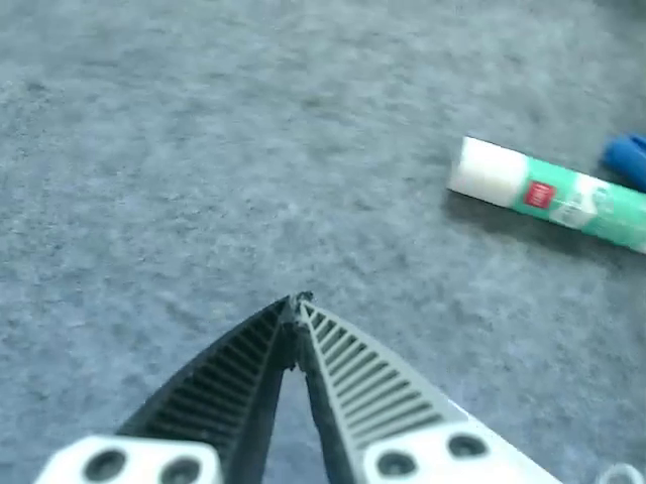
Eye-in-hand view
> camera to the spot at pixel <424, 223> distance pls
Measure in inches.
I'd say 7.1in.
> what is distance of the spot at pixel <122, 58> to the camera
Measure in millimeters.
Roughly 207mm from the viewpoint.
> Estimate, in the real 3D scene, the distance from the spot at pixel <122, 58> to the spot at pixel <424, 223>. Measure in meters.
Best guess: 0.154m.
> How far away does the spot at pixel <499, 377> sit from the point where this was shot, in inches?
Close to 6.4in.
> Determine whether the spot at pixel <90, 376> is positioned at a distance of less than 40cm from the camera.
yes
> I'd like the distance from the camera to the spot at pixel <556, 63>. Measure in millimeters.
About 202mm from the camera.
